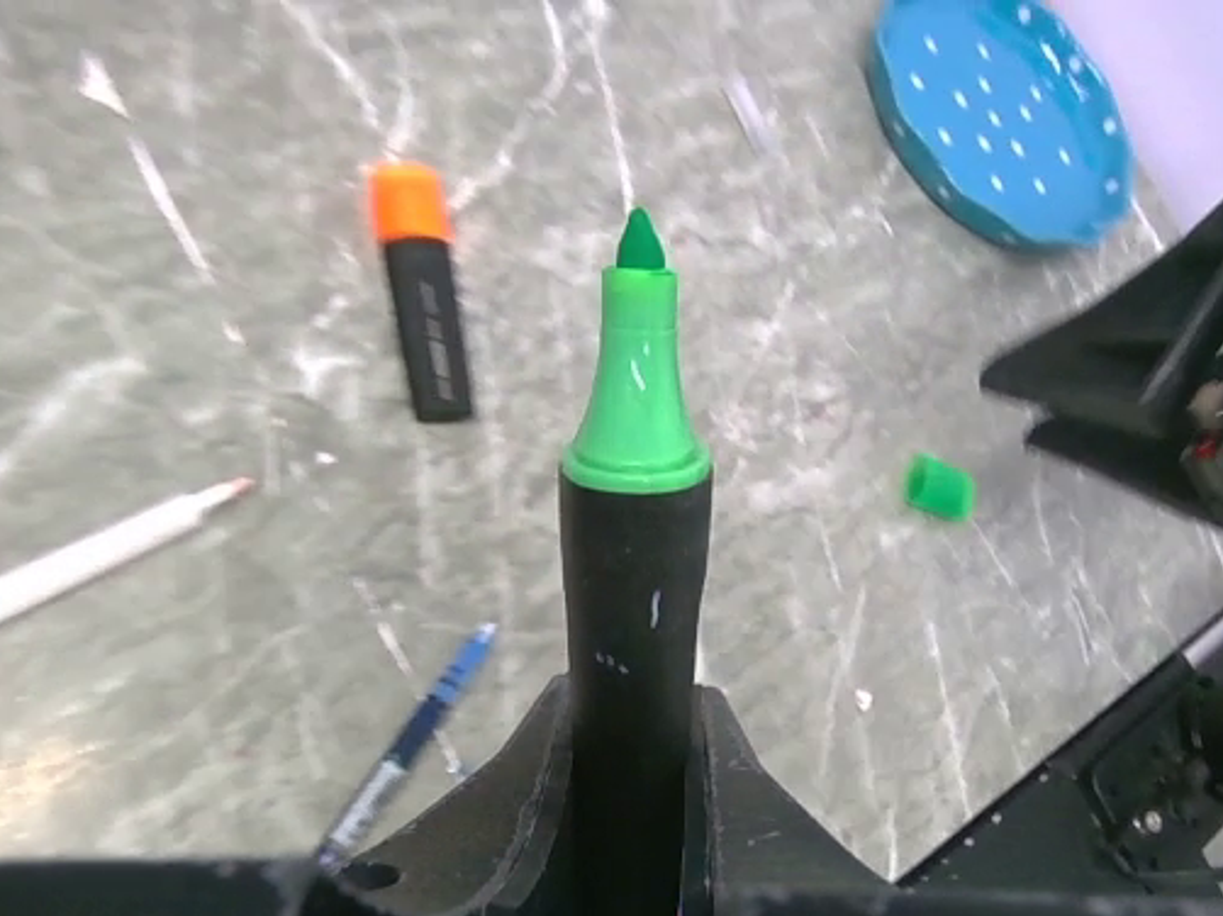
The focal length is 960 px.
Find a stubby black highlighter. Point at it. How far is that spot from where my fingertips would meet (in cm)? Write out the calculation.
Where the fingertips would meet: pixel (648, 704), depth ≈ 14.9 cm
Stubby black highlighter: pixel (410, 218), depth ≈ 37.2 cm
Forward = object depth - fingertip depth = 37.2 - 14.9 = 22.3 cm
Right of the fingertips ≈ -10.2 cm
Down from the fingertips ≈ -16.4 cm
Straight-line distance = sqrt(forward^2 + right^2 + down^2) = sqrt(22.3^2 + (-10.2)^2 + (-16.4)^2) = 29.5 cm
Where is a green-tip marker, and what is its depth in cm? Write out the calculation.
Position in the image: (637, 461)
Opposite edges: (568, 627), (697, 627)
Size in the image = 697 - 568 = 129 px
Real size ≈ 1.4 cm
Depth = focal length * real size / size in the image = 960 * 1.4 / 129 = 10.4 cm
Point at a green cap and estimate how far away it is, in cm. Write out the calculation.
Position in the image: (941, 488)
Opposite edges: (906, 475), (974, 502)
Size in the image = sqrt((974 - 906)^2 + (502 - 475)^2) = 73 px
Real size ≈ 3.7 cm
Depth = focal length * real size / size in the image = 960 * 3.7 / 73 = 48.7 cm
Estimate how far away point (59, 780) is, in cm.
28.7
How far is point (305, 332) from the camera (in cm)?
35.8
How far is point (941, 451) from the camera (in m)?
0.488
